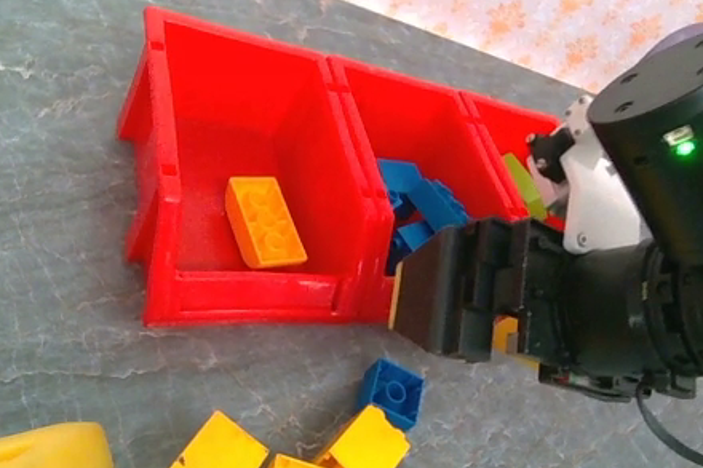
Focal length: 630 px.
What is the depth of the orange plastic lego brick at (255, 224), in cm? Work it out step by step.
Actual size ≈ 3.6 cm
Endpoints: (233, 232), (289, 212)
Apparent size = √((289 - 233)² + (232 - 212)²) = 59 px
Depth = focal length · actual size / apparent size = 630 · 3.6 / 59 = 38.4 cm
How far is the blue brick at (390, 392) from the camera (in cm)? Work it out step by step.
Actual size ≈ 3.7 cm
Endpoints: (362, 380), (419, 405)
Apparent size = √((419 - 362)² + (405 - 380)²) = 62 px
Depth = focal length · actual size / apparent size = 630 · 3.7 / 62 = 37.6 cm
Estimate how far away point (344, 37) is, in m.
0.616
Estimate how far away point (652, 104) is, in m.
0.190
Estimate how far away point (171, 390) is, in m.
0.319
